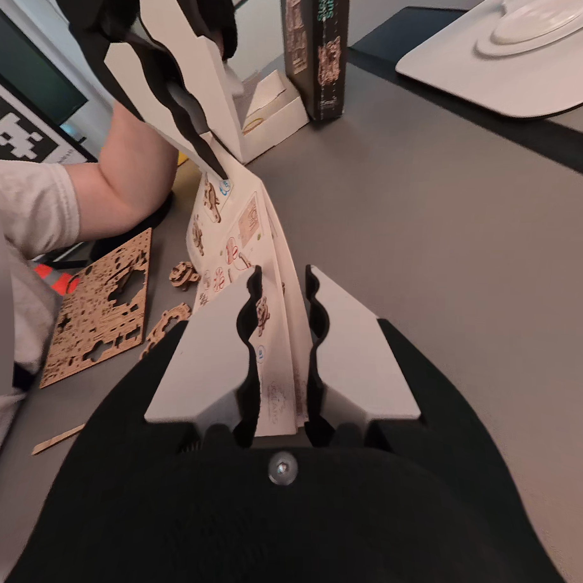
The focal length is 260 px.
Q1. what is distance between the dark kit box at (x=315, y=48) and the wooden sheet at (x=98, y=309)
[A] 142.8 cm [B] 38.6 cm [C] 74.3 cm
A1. [B] 38.6 cm

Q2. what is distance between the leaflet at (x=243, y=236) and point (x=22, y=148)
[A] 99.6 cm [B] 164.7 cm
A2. [A] 99.6 cm

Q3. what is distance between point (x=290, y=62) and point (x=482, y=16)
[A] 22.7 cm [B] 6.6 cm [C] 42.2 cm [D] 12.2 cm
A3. [A] 22.7 cm

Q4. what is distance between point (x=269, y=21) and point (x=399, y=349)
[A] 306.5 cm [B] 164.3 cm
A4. [A] 306.5 cm

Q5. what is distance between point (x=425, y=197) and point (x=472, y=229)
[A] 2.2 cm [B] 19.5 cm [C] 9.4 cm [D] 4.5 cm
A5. [D] 4.5 cm

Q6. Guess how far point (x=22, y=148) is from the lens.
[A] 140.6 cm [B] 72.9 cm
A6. [B] 72.9 cm

